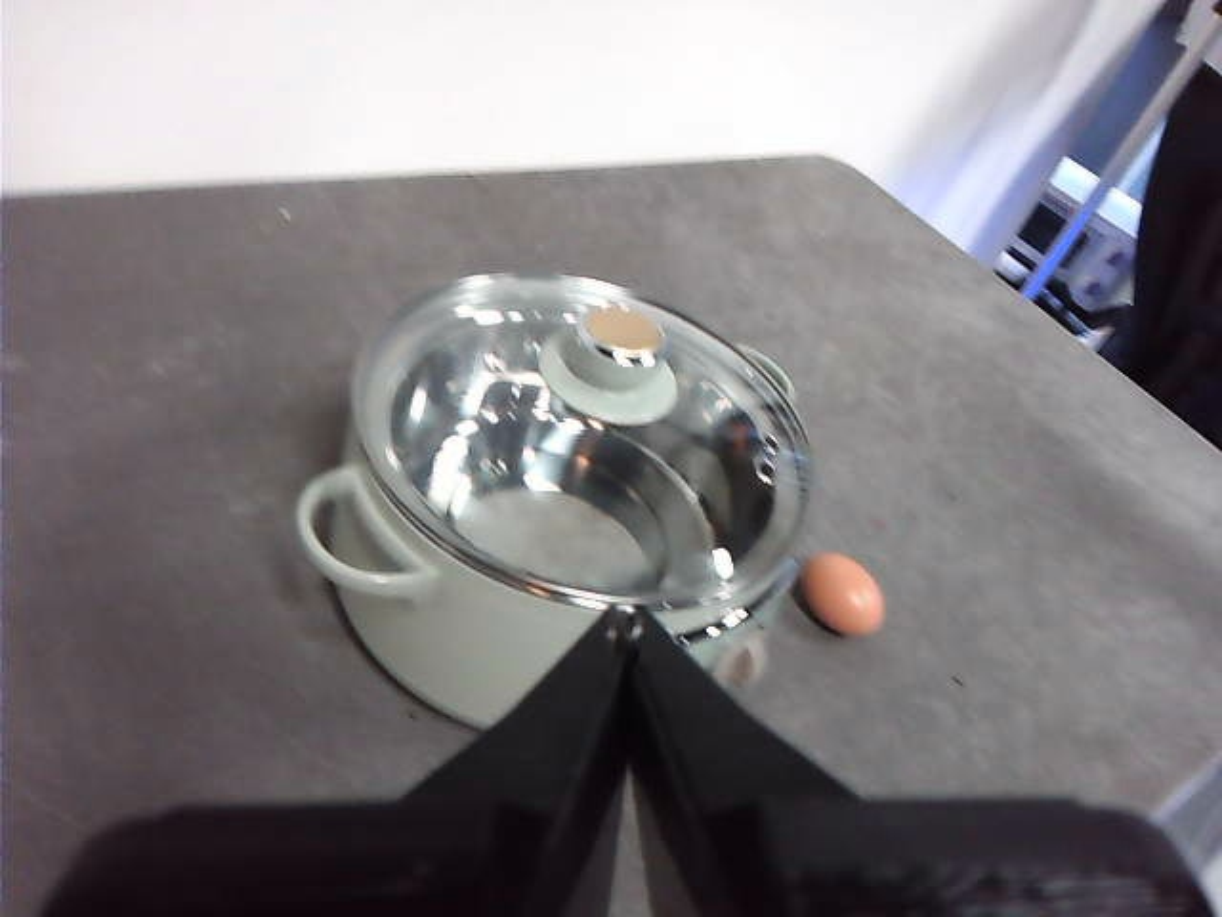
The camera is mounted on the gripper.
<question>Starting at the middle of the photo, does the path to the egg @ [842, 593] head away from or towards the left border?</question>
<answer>away from</answer>
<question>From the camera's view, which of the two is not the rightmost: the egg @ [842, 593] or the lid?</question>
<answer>the lid</answer>
